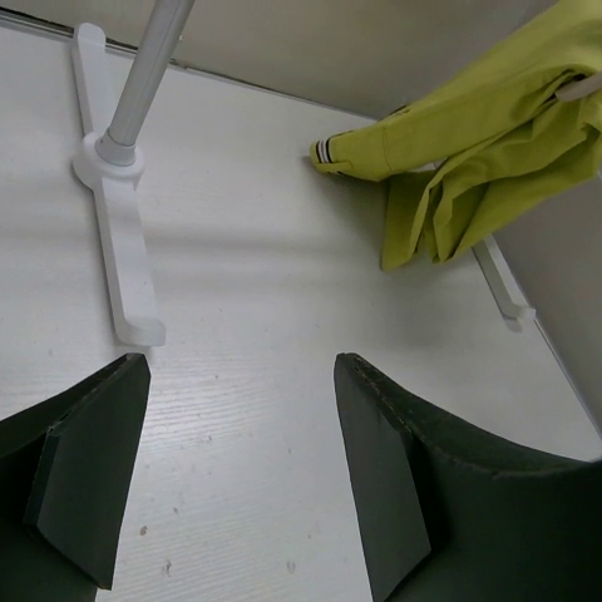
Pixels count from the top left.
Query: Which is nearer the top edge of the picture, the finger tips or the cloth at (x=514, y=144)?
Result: The cloth at (x=514, y=144) is nearer the top of the picture than the finger tips.
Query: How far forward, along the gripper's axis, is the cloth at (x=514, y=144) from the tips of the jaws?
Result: The cloth at (x=514, y=144) is 29.4 cm ahead.
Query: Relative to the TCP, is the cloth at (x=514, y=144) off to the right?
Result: Yes
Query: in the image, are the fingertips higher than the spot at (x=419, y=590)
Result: Yes.
